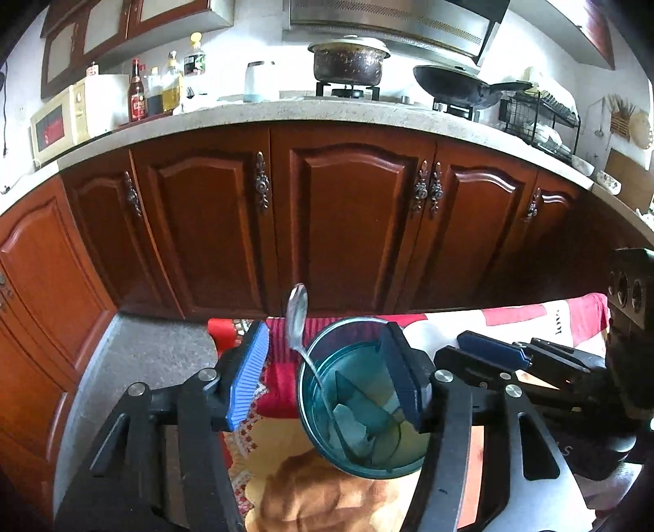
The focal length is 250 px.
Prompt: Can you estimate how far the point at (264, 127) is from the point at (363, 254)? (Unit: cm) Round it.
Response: 43 cm

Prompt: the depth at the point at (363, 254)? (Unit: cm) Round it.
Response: 72 cm

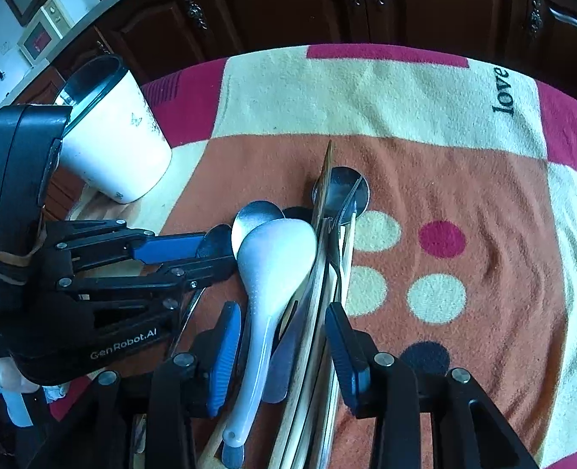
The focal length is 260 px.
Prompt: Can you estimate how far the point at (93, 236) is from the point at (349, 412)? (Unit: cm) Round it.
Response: 19 cm

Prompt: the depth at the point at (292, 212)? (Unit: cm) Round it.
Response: 19 cm

